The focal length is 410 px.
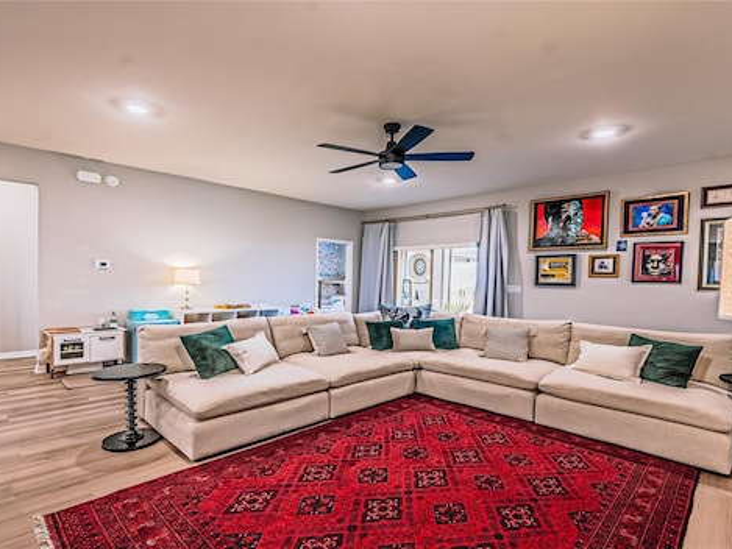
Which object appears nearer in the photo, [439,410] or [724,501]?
[724,501]

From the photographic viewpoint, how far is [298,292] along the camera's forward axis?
727 cm

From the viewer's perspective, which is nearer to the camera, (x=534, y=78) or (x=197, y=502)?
(x=197, y=502)

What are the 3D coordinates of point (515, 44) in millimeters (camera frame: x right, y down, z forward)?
(855, -1333, 2430)

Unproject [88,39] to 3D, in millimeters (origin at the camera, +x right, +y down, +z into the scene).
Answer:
(-1645, -1385, 2295)

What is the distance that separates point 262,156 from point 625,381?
412cm

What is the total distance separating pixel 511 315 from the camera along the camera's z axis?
6.28 m

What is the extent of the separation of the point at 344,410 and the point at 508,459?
1.38 meters

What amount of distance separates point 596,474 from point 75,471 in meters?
3.37

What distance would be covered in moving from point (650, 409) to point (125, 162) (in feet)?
19.4

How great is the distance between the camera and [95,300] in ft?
16.2

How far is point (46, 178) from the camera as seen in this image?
14.8 feet

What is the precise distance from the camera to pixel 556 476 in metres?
2.73

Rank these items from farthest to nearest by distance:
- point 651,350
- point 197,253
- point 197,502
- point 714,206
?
point 197,253, point 714,206, point 651,350, point 197,502

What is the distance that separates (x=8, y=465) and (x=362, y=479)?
231 centimetres

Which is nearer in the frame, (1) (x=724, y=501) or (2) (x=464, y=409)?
(1) (x=724, y=501)

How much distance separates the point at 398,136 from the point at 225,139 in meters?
1.73

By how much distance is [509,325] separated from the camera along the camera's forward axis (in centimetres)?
456

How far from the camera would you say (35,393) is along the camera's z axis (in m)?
3.94

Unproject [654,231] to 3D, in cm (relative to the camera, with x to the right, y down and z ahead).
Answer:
(341, -51, 512)

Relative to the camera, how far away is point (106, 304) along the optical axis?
5024mm

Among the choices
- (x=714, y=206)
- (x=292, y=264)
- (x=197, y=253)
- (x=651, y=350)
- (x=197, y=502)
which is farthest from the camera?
(x=292, y=264)

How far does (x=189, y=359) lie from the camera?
3.36 meters
